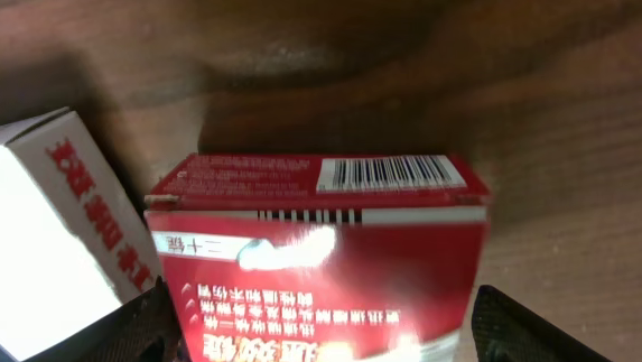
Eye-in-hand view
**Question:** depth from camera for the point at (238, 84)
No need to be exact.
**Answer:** 4 inches

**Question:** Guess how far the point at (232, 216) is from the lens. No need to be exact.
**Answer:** 3 inches

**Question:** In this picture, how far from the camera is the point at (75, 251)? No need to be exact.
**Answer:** 3 inches

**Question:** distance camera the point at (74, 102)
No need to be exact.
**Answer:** 4 inches

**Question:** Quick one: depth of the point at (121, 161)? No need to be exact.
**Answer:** 4 inches

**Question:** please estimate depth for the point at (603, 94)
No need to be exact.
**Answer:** 3 inches

